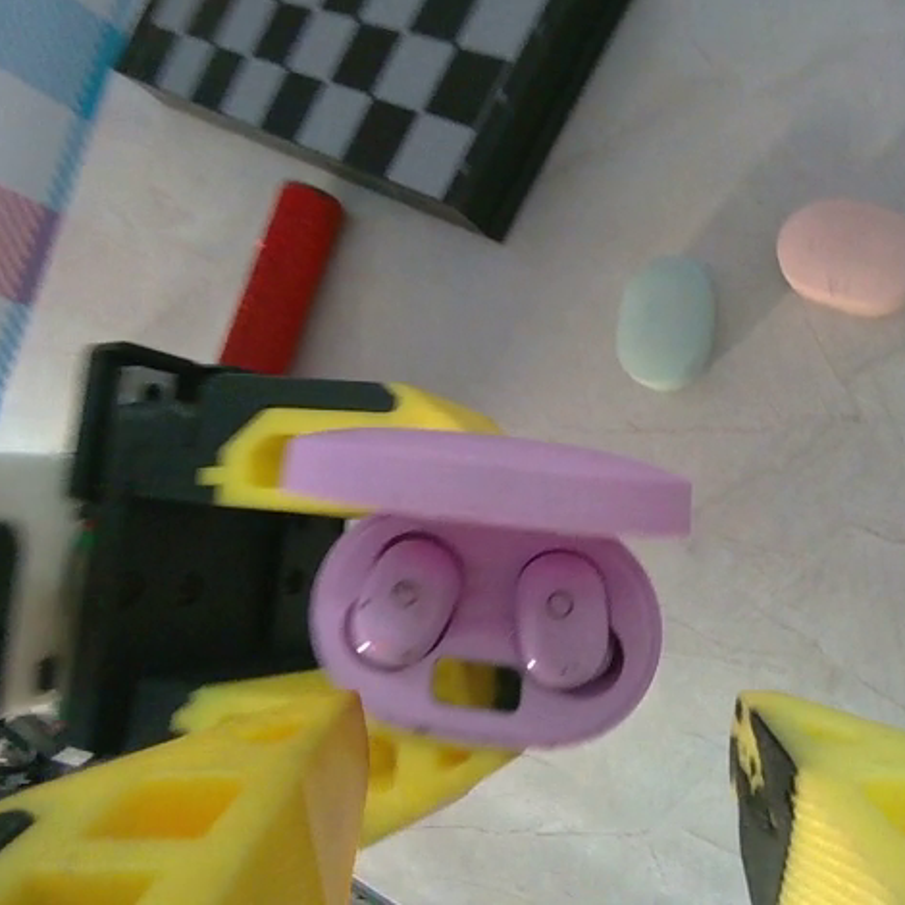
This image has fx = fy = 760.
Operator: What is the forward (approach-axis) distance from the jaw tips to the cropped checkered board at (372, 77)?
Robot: 15.9 inches
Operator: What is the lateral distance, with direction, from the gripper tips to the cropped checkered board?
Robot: left 3.8 inches
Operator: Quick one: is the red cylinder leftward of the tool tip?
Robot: yes
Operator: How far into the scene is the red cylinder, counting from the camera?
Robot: 17.4 inches
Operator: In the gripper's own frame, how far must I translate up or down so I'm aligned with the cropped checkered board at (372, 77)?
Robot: up 2.8 inches
